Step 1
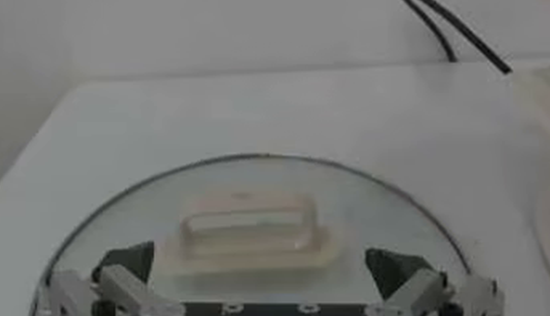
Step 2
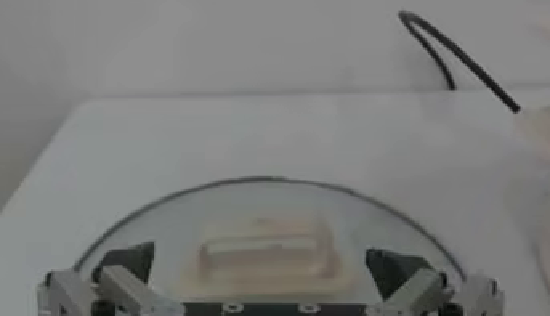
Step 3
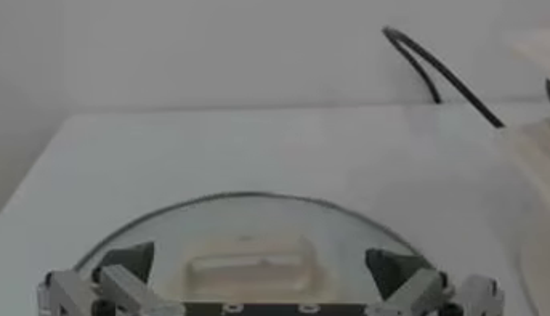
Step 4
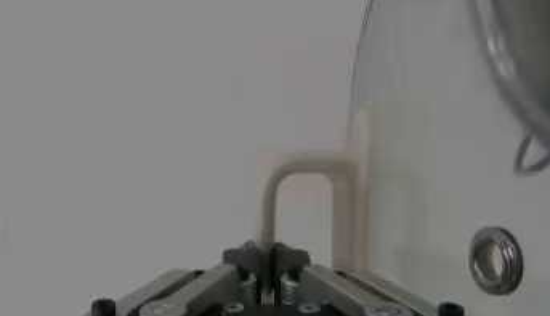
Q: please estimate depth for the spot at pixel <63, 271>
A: The camera is 21.3 in from the spot at pixel <63, 271>.
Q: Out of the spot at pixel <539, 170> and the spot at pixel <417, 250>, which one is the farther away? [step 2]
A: The spot at pixel <539, 170> is farther.
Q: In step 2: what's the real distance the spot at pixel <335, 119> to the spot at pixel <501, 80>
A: Roughly 8.7 in in a straight line.
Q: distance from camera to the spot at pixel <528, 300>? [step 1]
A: Close to 12.9 in.
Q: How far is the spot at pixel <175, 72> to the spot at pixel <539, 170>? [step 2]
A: Close to 15.2 in.
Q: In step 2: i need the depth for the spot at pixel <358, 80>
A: Roughly 24.5 in.
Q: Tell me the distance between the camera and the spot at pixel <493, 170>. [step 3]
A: The depth is 20.2 in.
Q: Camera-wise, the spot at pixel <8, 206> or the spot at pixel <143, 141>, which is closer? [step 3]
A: That's the spot at pixel <8, 206>.
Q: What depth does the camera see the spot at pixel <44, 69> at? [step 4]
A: It's roughly 20.1 in from the lens.
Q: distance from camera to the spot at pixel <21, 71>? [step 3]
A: The depth is 23.3 in.
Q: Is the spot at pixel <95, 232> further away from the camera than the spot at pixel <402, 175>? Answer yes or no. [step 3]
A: no
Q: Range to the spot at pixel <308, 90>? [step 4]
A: The spot at pixel <308, 90> sits about 20.6 in away.
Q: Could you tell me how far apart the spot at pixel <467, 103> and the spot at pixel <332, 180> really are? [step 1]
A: roughly 7.4 in
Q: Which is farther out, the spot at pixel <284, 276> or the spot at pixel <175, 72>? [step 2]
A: Looks like the spot at pixel <175, 72>.
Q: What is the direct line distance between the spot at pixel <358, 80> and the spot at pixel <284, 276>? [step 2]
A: About 14.0 in, straight-line.
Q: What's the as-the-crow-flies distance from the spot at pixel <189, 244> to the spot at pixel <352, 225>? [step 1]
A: Around 5.1 in, point to point.
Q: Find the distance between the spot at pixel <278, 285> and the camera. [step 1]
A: The depth is 13.1 in.
